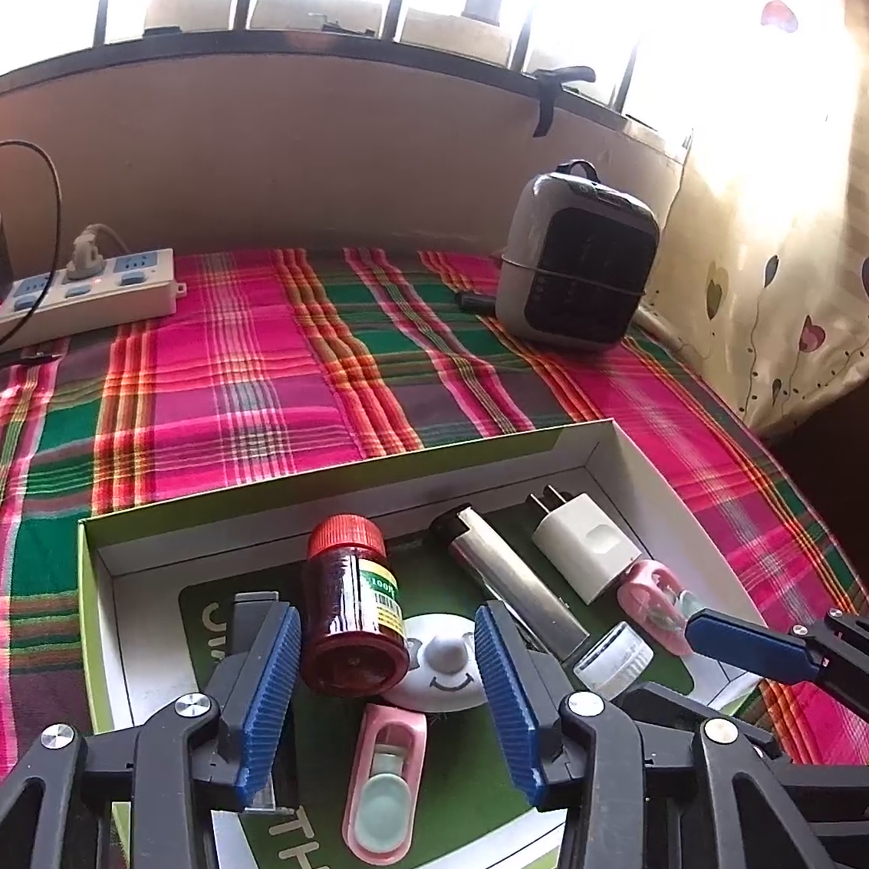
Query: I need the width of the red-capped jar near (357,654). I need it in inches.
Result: ~1 inch
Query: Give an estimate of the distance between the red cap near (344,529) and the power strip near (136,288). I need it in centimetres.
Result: ~24 centimetres
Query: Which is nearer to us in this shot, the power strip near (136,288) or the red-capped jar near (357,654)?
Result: The red-capped jar
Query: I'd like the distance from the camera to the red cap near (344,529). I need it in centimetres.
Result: ~16 centimetres
